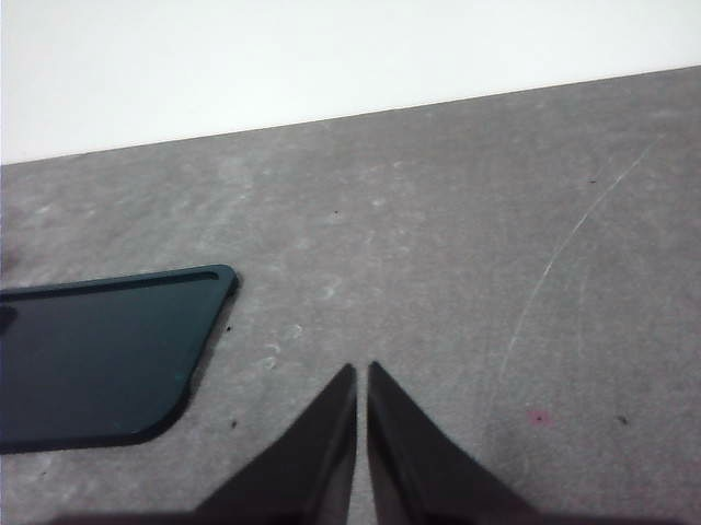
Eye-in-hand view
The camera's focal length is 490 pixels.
do i go right to grab the dark tray at (x=100, y=354)?
No
What forward advance puts the fingertips level with the dark tray at (x=100, y=354)? Give it in centimeters.
18.5 cm
